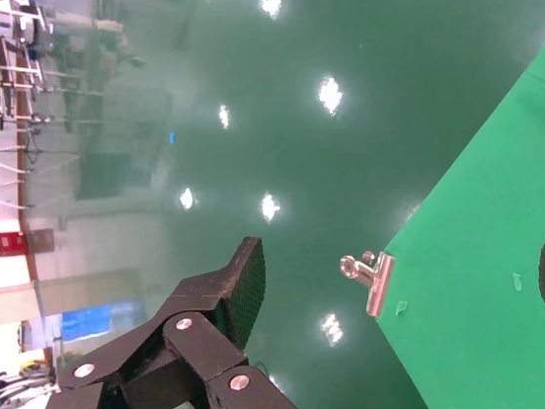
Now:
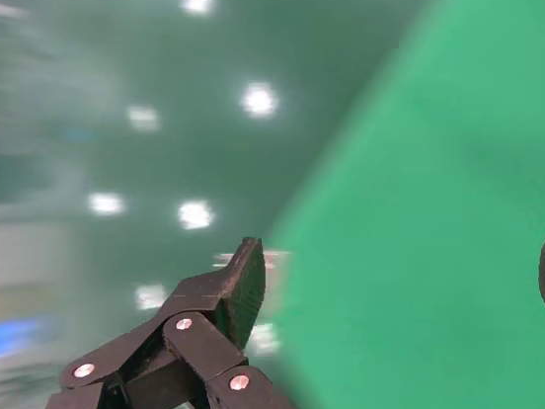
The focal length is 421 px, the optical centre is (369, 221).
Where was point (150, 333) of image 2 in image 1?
on the gripper
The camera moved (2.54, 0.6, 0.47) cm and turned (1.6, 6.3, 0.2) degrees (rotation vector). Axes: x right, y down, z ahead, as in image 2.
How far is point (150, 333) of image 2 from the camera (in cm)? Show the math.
In image 1: it moves with the camera, so can't triangulate
Depth by eye: about 10.4 cm
